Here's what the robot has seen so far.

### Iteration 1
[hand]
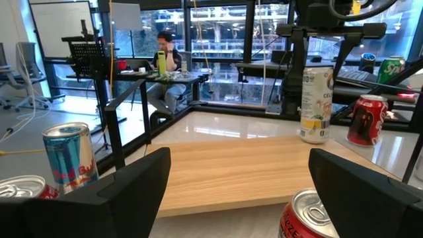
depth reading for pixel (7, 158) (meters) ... 2.2

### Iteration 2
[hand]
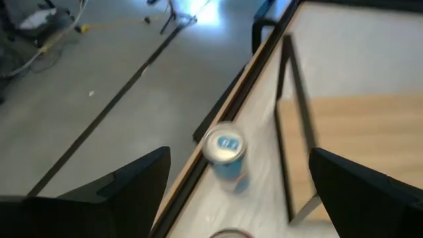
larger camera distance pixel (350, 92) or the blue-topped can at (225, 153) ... pixel (350, 92)
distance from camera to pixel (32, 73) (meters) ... 2.2
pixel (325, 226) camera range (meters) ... 0.3
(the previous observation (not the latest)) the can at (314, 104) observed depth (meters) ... 0.4
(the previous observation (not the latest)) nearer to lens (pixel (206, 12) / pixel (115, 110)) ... pixel (115, 110)
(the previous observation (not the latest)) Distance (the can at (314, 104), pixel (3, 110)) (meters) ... 4.9
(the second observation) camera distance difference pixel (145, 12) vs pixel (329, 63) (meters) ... 2.0
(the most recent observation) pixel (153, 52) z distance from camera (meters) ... 2.0
